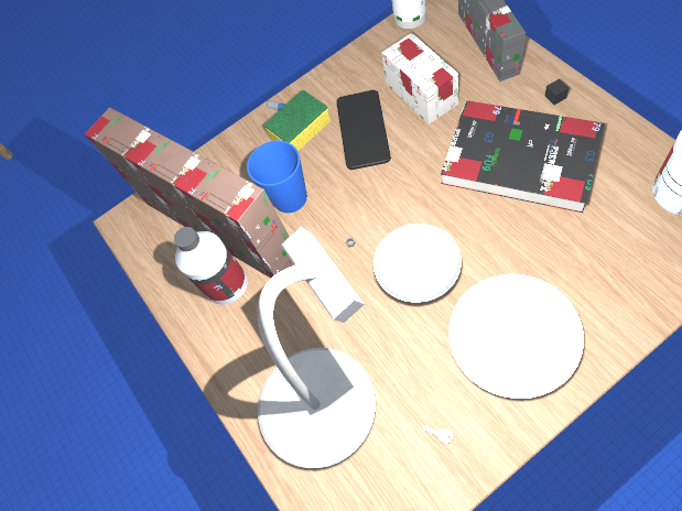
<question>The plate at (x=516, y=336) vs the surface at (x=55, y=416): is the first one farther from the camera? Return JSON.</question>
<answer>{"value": false}</answer>
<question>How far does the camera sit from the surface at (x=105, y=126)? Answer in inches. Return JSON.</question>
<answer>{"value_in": 32.7}</answer>
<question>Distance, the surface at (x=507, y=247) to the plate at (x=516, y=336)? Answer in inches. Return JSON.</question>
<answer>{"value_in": 5.4}</answer>
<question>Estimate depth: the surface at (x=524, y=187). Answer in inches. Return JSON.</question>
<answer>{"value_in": 33.8}</answer>
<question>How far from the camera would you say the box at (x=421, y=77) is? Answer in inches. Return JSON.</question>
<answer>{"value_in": 36.4}</answer>
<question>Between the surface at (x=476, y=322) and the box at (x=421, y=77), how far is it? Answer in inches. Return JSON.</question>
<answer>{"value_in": 15.6}</answer>
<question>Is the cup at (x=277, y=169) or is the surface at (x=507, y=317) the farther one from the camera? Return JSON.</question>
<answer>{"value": "cup at (x=277, y=169)"}</answer>
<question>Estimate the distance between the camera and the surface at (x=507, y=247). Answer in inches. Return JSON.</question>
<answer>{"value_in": 33.5}</answer>
